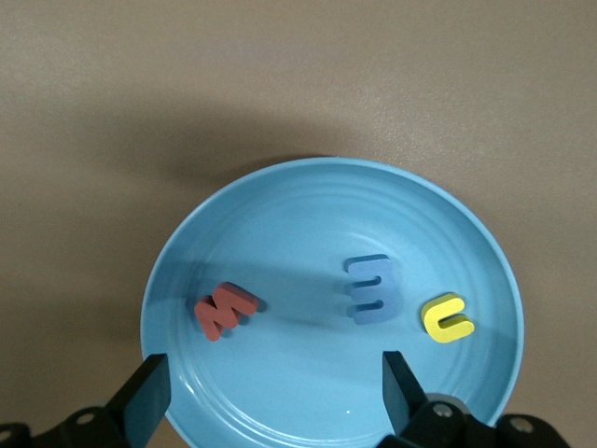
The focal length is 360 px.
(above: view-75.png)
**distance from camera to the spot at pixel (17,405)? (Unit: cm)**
23.2 centimetres

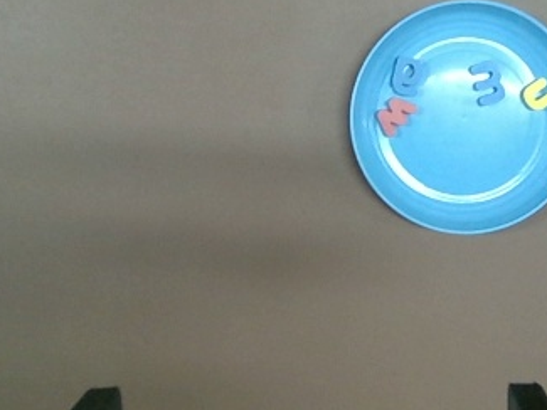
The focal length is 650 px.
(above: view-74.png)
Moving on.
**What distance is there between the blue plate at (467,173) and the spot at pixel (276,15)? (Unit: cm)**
21.6 centimetres

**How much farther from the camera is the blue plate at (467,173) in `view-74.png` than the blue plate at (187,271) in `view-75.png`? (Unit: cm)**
35.9 centimetres

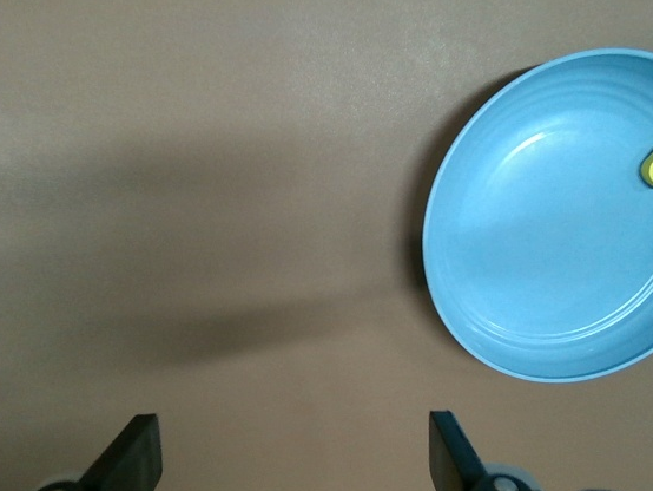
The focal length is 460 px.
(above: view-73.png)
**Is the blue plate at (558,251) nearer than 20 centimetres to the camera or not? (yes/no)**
No

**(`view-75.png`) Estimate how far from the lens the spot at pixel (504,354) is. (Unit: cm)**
18.9 centimetres

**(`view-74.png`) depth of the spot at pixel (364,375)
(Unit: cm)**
60.6 centimetres

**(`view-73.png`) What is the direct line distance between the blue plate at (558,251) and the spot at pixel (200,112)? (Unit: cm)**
23.3 centimetres

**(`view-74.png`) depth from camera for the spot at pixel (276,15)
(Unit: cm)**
56.3 centimetres

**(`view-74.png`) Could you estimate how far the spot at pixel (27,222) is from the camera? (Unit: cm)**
63.7 centimetres

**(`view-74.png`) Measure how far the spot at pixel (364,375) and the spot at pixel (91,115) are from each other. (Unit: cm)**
34.3 centimetres

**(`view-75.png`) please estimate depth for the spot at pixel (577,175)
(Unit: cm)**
18.7 centimetres

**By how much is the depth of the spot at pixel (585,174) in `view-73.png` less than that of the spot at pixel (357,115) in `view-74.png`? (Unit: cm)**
26.8 centimetres

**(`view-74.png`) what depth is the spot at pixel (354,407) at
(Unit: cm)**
61.3 centimetres

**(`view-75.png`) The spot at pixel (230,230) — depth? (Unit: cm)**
19.0 centimetres

